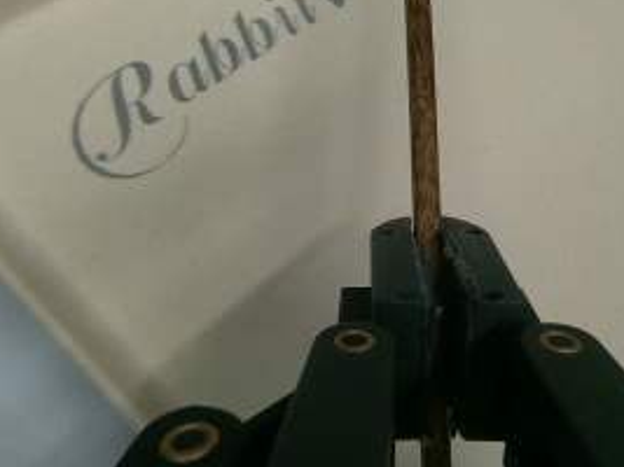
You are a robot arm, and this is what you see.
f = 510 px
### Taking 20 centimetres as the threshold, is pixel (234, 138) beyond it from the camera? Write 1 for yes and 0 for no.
0

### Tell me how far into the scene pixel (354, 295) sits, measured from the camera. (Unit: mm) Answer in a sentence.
Measured from the camera, pixel (354, 295) is 89 millimetres away.

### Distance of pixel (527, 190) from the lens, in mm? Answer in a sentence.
The camera sees pixel (527, 190) at a depth of 151 millimetres.

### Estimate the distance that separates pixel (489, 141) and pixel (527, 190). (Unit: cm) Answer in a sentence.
Taking depth into account, pixel (489, 141) and pixel (527, 190) are 2 centimetres apart.

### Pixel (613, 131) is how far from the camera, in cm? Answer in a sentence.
In camera coordinates, pixel (613, 131) has a depth of 16 centimetres.

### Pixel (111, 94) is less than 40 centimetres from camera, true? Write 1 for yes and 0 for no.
1

